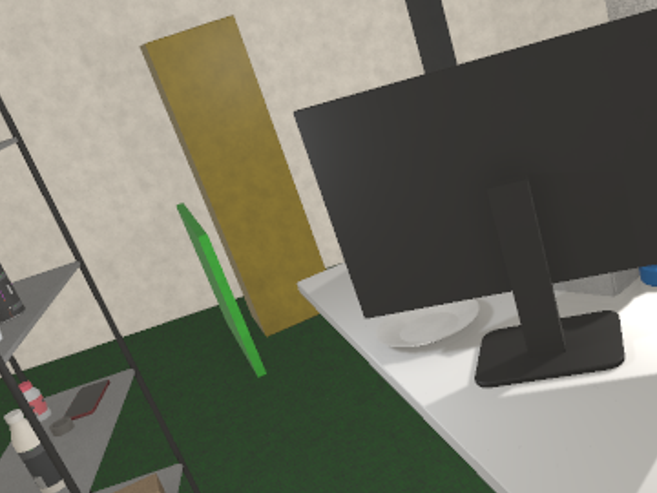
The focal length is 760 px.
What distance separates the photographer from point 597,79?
971 mm

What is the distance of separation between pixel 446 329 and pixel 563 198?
364 millimetres

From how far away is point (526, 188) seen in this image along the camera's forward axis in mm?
1021

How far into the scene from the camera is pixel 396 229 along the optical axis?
1124 millimetres

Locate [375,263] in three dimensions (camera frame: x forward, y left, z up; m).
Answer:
(1.155, -0.073, -0.027)

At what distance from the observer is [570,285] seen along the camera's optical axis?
1.289 metres

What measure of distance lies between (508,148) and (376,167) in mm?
186

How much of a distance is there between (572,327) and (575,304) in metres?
0.103

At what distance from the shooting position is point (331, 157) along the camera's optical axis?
111.1cm

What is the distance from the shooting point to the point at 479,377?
1.112 meters

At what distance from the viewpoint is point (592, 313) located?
1.178 meters

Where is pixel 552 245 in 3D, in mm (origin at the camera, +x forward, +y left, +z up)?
(1068, -320, 2)

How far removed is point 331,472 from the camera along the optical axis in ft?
7.405

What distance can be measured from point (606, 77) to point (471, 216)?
0.837ft
